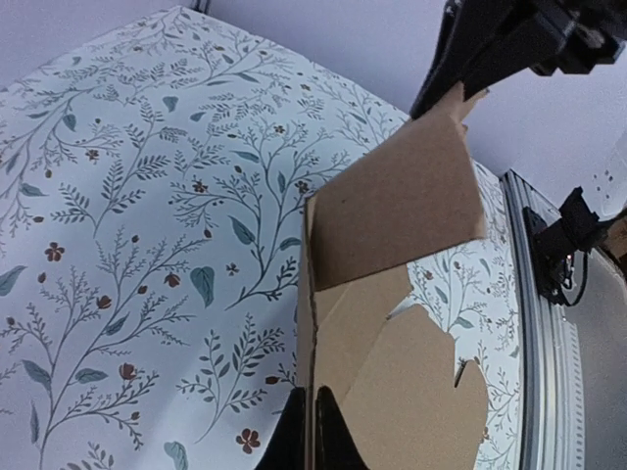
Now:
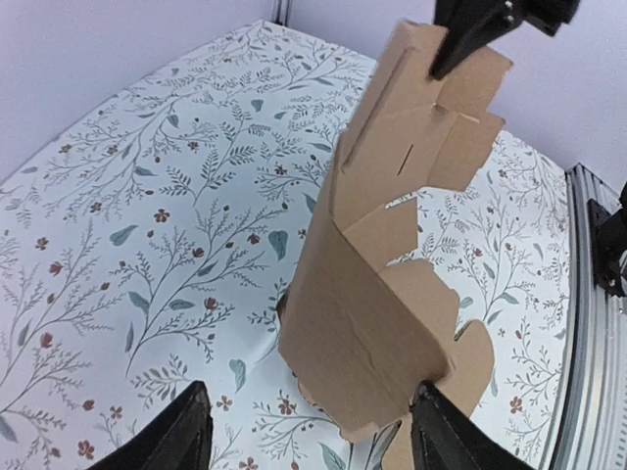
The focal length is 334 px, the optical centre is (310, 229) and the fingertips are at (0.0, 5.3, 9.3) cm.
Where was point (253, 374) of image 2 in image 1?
[195, 457]
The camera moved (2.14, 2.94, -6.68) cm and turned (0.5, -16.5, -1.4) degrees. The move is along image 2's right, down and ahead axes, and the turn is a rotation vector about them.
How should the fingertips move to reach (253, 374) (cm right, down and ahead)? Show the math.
Match in image 1: (195, 457)
Lens distortion: too large to triangulate
Estimated depth ~ 25.3 cm
Right of the camera ~ -4.7 cm
Down from the camera ~ 11.9 cm
From the fingertips = (right, down, depth) - fingertips = (-4.7, 11.9, 25.3) - (0.0, 5.3, 9.3) = (-4.7, 6.6, 16.0) cm
Would the fingertips close on that exact spot? no
